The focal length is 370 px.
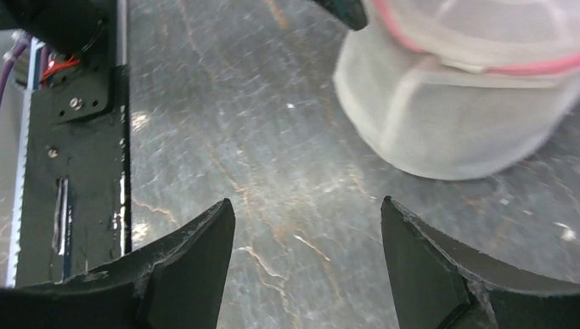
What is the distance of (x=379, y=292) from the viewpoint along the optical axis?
0.253 meters

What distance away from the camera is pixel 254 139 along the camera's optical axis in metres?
0.316

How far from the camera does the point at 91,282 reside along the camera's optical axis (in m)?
0.070

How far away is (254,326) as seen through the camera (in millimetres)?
274

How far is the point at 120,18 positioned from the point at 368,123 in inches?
12.04

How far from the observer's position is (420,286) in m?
0.095

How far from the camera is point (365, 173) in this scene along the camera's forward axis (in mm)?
278

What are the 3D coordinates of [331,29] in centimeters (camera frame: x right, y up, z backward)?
(3.7, 11.9, -32.1)

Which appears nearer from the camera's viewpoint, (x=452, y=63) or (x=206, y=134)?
(x=452, y=63)

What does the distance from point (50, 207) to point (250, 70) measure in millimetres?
230

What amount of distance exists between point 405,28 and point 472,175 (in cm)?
11.2

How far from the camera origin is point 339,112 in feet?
0.979

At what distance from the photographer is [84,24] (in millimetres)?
374

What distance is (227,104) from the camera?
33.4 cm

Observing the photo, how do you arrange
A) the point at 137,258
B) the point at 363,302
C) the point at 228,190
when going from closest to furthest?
1. the point at 137,258
2. the point at 363,302
3. the point at 228,190

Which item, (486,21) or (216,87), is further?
(216,87)

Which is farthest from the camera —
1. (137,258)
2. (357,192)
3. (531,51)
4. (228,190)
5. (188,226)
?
(228,190)

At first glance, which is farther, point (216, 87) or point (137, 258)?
point (216, 87)

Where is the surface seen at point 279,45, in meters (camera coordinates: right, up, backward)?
(-0.009, 0.107, -0.333)

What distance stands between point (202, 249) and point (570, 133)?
10.26 inches

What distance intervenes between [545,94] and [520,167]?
0.206 feet

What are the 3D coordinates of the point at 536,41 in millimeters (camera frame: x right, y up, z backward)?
(134, 67, -191)

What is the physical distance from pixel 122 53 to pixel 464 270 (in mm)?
403
